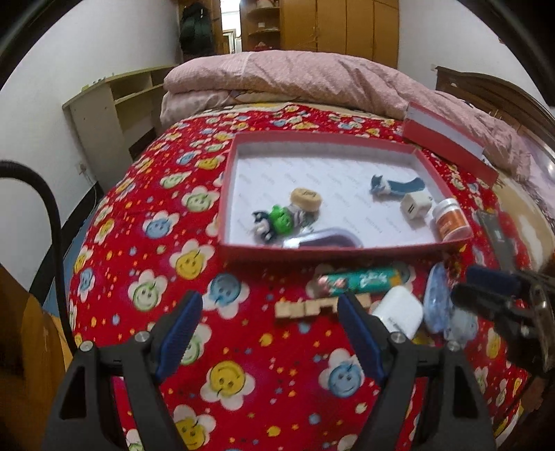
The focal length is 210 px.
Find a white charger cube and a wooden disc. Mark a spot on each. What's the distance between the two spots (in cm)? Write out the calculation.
White charger cube: at (415, 206), depth ≈ 19.6 cm
Wooden disc: at (305, 198), depth ≈ 19.7 cm
Offset across the image ≈ 12.9 cm
Depth offset = 19.7 − 19.6 = 0.1 cm
Distance = √(offset across the image² + depth offset²) = √(12.9² + 0.1²) = 12.9 cm
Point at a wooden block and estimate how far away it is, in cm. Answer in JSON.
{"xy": [309, 308], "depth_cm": 14.9}
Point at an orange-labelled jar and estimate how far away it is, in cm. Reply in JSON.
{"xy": [451, 220], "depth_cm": 17.1}
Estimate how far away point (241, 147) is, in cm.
26.4
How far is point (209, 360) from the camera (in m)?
0.137
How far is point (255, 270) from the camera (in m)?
0.179
